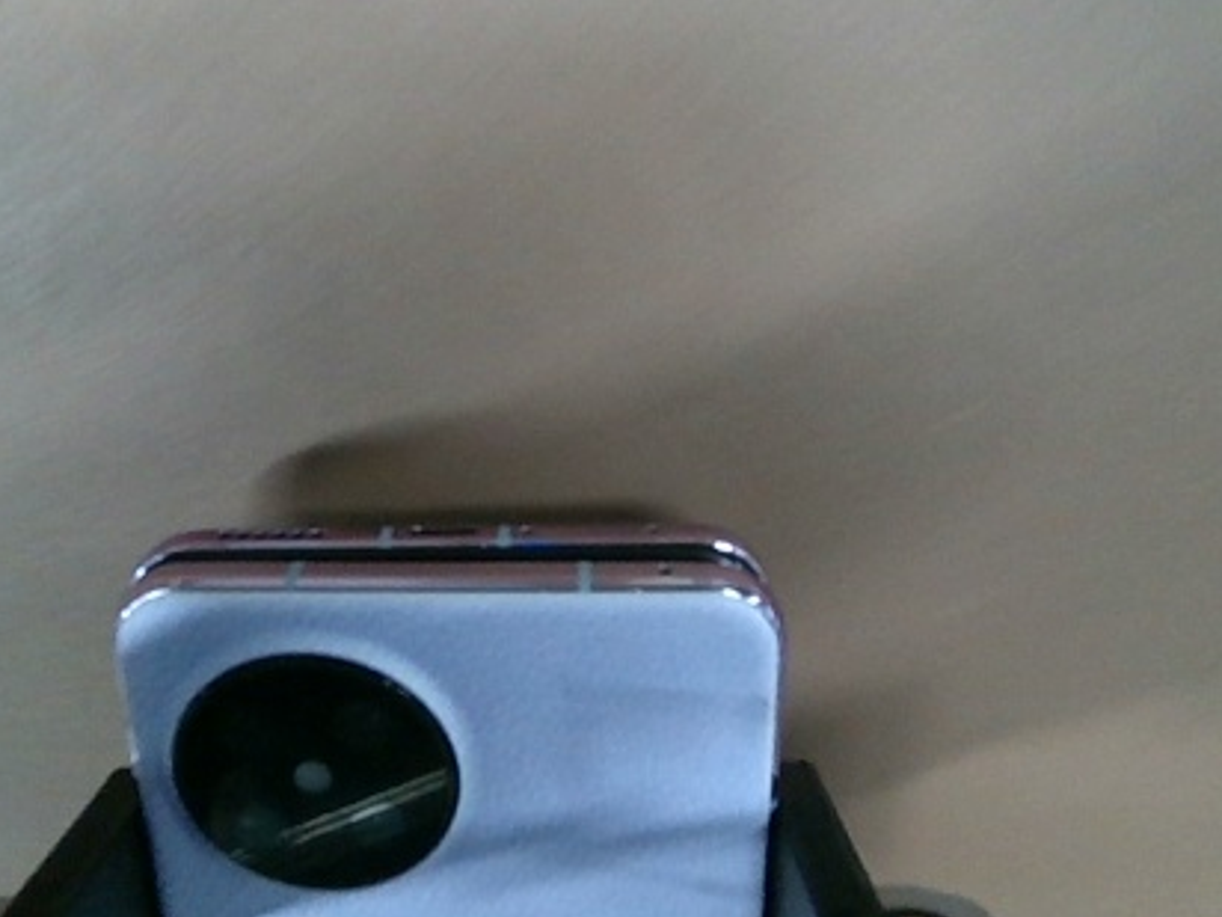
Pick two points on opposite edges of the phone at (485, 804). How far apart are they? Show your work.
True size ~ 7.2 cm
Opposite edges: (143, 804), (769, 804)
Size in pixels = 769 - 143 = 626 px
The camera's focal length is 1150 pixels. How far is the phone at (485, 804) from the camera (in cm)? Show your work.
Distance = focal length * true size / size in pixels = 1150 * 7.2 / 626 = 13.2 cm
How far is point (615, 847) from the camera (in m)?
0.13
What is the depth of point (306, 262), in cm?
14.1
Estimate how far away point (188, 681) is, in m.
0.13
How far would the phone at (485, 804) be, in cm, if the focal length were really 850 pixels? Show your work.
Distance = focal length * true size / size in pixels = 850 * 7.2 / 626 = 9.8 cm
